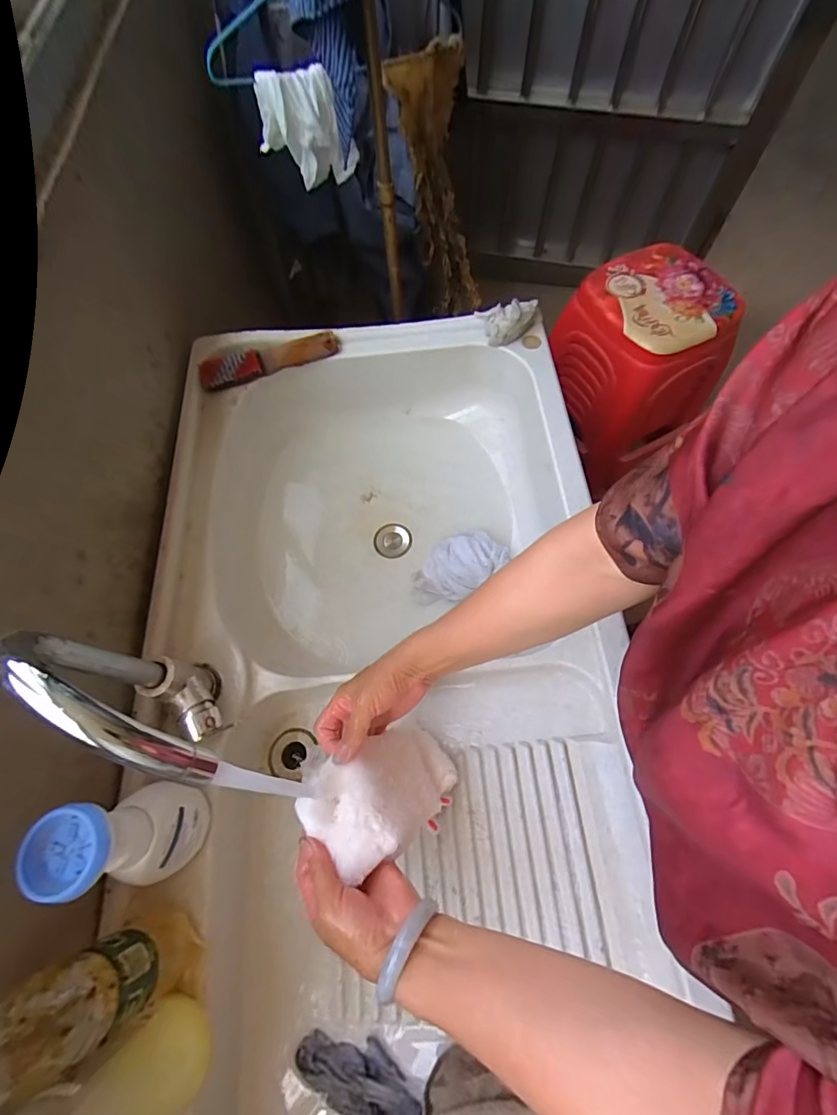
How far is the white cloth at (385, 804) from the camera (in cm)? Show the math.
Edges: (310, 837), (436, 739)
True size across the line of sight ≈ 16.8 cm
Apparent size = √((436 − 310)² + (837 − 739)²) = 160 px
Focal length ≈ 470 px
Distance = focal length × true size ÷ apparent size = 470 × 16.8 ÷ 160 = 49.4 cm
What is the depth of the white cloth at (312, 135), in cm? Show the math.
Edges: (310, 64), (310, 191)
True size across the line of sight ≈ 18.5 cm
Apparent size = 191 − 64 = 127 px
Distance = focal length × true size ÷ apparent size = 470 × 18.5 ÷ 127 = 68.5 cm
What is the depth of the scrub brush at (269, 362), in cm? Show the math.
Edges: (198, 377), (340, 341)
True size across the line of sight ≈ 23.2 cm
Apparent size = √((340 − 198)² + (377 − 341)²) = 146 px
Distance = focal length × true size ÷ apparent size = 470 × 23.2 ÷ 146 = 74.7 cm
